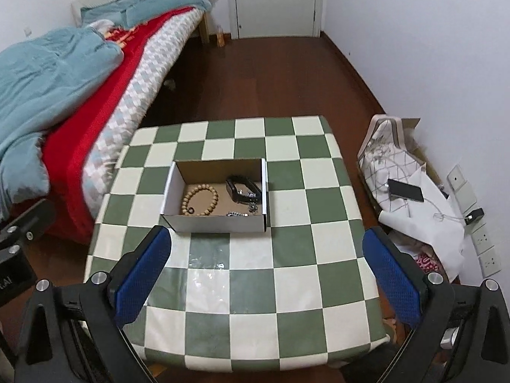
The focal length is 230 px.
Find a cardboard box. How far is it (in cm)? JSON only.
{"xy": [217, 224], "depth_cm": 39.3}
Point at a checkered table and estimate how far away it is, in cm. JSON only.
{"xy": [253, 291], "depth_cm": 35.0}
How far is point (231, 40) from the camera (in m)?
2.219
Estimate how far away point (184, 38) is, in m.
1.264
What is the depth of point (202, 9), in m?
1.629
